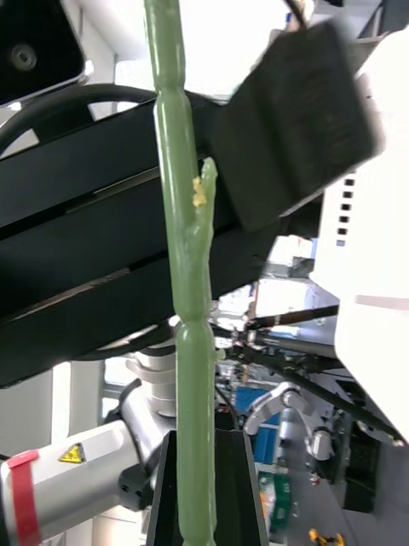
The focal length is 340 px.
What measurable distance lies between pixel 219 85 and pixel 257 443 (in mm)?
4890

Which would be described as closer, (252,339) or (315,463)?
(252,339)

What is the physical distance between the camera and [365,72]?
20.78 inches

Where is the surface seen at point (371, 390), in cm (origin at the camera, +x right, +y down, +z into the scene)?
(33.1, 22.5, 64.4)

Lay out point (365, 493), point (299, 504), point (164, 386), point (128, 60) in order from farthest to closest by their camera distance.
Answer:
point (128, 60) > point (299, 504) > point (365, 493) > point (164, 386)

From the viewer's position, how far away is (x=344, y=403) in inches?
49.68

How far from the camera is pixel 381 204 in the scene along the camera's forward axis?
664mm

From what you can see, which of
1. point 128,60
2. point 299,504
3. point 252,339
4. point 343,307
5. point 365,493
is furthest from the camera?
point 128,60

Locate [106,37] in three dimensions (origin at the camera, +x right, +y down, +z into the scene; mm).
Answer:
(-1108, -2807, 3936)

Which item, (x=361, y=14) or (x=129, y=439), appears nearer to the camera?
(x=129, y=439)

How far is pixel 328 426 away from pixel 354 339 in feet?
6.782

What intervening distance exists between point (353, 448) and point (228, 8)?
3768 mm

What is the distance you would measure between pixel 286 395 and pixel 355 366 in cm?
167.0

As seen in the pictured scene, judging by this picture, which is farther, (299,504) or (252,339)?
(299,504)

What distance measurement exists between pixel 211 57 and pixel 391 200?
4078mm

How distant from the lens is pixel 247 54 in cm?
375.8

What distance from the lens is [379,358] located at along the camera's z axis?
2.056ft

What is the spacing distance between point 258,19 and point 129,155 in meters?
3.961

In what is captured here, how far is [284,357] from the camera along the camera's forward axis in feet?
3.629

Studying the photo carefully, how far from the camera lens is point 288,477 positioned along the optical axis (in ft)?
13.885

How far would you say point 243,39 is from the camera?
11.532 feet

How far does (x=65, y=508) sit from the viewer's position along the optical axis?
0.352 metres

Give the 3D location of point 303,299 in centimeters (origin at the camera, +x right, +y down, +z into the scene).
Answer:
(138.6, 33.2, 448.2)
